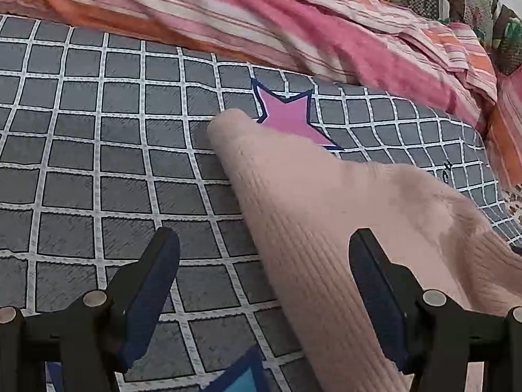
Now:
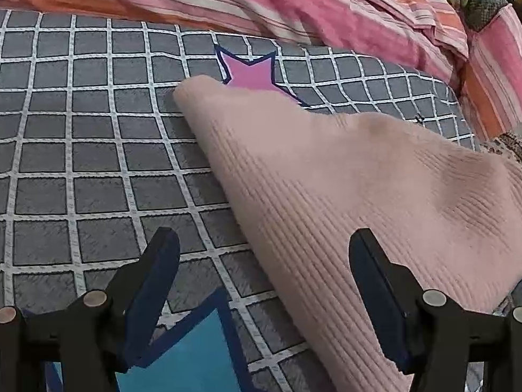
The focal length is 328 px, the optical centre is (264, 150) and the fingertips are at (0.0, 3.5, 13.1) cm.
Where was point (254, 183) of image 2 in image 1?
[283, 232]
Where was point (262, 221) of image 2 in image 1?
[290, 272]
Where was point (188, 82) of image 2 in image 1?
[222, 117]
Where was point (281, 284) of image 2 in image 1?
[307, 341]
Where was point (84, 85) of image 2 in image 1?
[114, 111]
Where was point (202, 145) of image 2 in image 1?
[235, 188]
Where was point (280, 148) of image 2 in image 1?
[310, 193]
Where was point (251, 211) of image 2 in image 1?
[280, 262]
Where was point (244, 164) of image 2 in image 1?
[275, 211]
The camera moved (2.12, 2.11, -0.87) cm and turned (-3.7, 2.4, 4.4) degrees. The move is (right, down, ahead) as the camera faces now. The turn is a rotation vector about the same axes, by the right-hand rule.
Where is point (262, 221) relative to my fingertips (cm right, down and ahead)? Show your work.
Match in image 1: (290, 272)
Lens distortion: too large to triangulate
Depth ≈ 20.0 cm
Right of the camera = (x − centre x) × depth / focal length = (262 − 264) × 20.0 / 328 = -0.1 cm
Down from the camera = (y − centre y) × depth / focal length = (221 − 150) × 20.0 / 328 = 4.3 cm
Offset = (right, down, depth) − fingertips = (-0.1, 4.3, 20.0) − (0.0, 3.5, 13.1) = (-0.1, 0.8, 6.9) cm
If I closed now, would that point be between the fingertips? no
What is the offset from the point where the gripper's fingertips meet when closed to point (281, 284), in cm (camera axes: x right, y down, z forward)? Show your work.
Match in image 1: (307, 341)
Lens distortion: too large to triangulate
Depth ≈ 18.0 cm
Right of the camera ≈ 1.0 cm
Down from the camera ≈ 7.8 cm
Offset = (right, down, depth) − fingertips = (1.0, 7.8, 18.0) − (0.0, 3.5, 13.1) = (1.0, 4.3, 4.9) cm
If I closed now, would that point be between the fingertips? no
